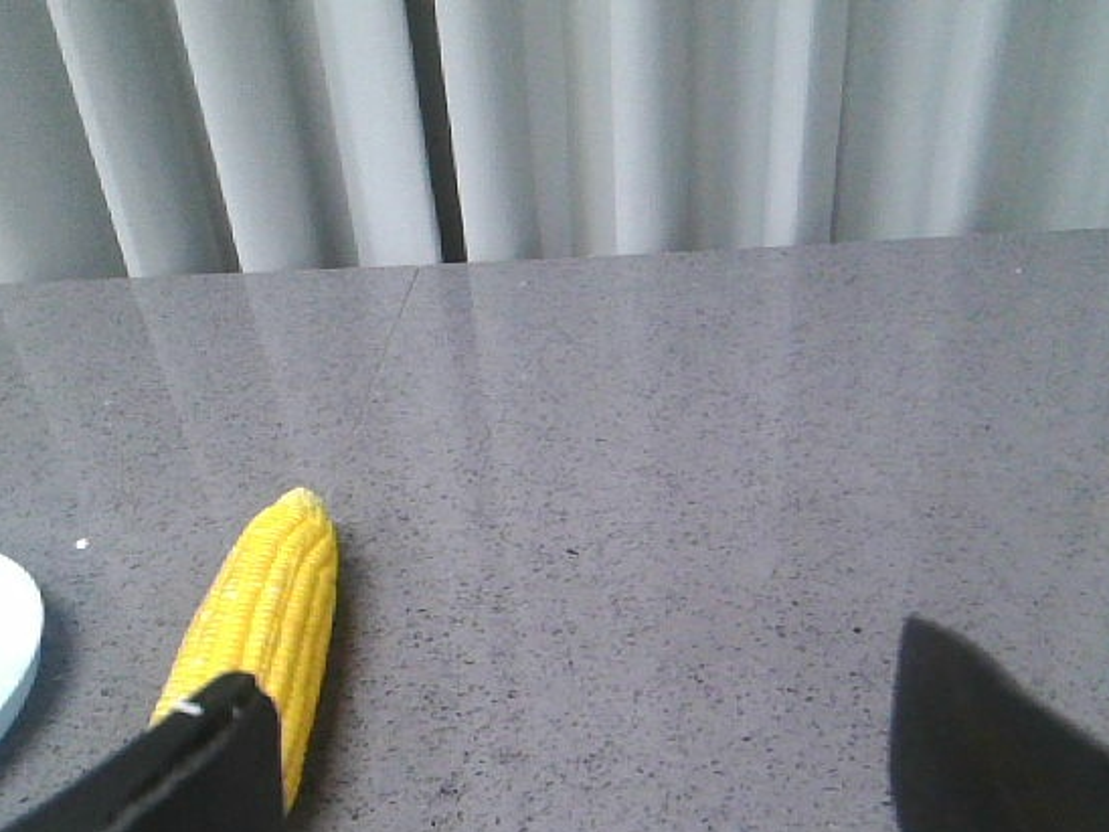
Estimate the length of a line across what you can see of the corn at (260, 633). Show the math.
Physical span ≈ 4.8 cm
Edge pixels: (200, 609), (325, 660)
Apparent span = √((325 − 200)² + (660 − 609)²) = 135 px
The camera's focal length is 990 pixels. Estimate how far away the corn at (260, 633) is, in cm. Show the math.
Depth = focal length × physical span ÷ apparent span = 990 × 4.8 ÷ 135 = 35.2 cm
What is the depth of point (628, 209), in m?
0.738
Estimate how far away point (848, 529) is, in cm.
44.8
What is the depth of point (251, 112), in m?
0.710
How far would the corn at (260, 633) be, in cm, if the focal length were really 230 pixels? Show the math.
Depth = focal length × physical span ÷ apparent span = 230 × 4.8 ÷ 135 = 8.2 cm
